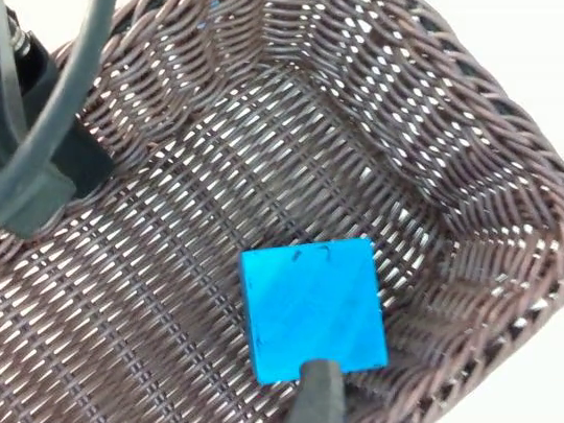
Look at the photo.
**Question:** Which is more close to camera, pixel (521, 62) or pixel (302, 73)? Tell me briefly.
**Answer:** Pixel (302, 73) is nearer the lens.

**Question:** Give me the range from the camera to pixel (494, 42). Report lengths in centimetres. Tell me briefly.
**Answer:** 43.6 cm, roughly.

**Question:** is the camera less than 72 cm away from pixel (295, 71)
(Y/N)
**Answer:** Y

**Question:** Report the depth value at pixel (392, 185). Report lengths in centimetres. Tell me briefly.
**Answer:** It's 34.4 cm away.

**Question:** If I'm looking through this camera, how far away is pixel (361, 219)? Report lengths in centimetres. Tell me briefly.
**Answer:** Pixel (361, 219) sits about 33.8 cm away.

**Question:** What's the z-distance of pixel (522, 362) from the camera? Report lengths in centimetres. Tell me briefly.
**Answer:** I'd say 36.9 cm.

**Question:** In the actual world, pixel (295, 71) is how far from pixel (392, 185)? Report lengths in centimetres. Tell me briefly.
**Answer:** roughly 8.1 cm

